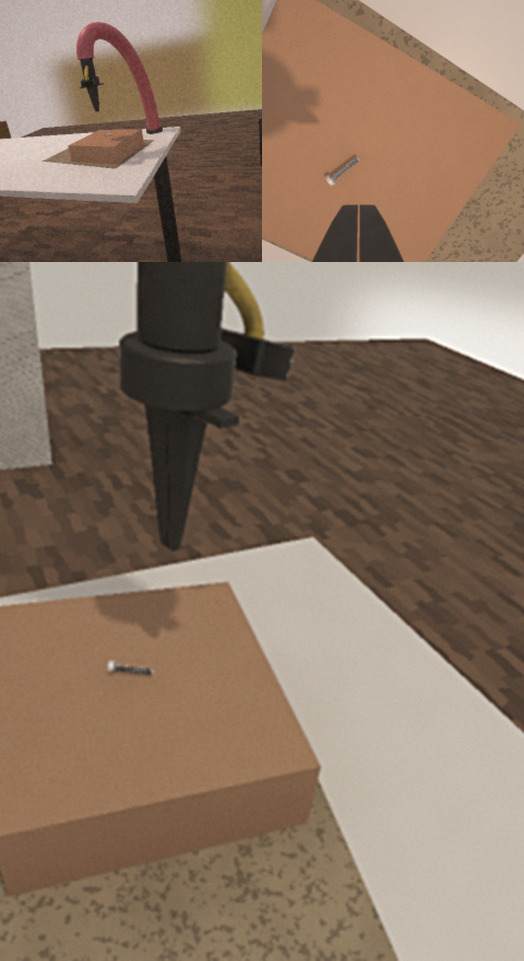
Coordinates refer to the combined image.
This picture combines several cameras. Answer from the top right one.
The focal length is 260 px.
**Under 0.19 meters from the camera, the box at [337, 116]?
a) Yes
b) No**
b) No

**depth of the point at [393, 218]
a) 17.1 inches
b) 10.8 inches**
b) 10.8 inches

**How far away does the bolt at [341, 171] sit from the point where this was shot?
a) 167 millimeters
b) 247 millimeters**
b) 247 millimeters

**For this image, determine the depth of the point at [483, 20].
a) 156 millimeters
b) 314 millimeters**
b) 314 millimeters

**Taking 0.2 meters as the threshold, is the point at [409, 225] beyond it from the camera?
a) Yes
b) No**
a) Yes

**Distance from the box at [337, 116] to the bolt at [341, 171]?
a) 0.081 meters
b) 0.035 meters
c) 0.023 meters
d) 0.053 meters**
d) 0.053 meters

